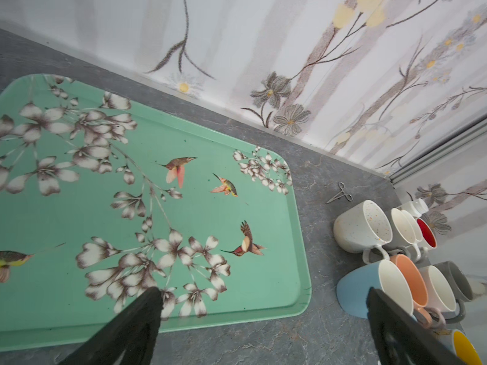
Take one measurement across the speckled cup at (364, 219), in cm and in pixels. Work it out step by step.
Physical size ~ 10.8 cm
Edges: (359, 252), (368, 200)
Apparent size = sqrt((368 - 359)**2 + (252 - 200)**2) = 53 px
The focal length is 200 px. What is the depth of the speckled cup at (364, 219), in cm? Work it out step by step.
Depth = focal length * physical size / apparent size = 200 * 10.8 / 53 = 40.8 cm
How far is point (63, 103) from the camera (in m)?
0.29
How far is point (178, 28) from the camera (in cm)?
37.4
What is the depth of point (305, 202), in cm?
48.3
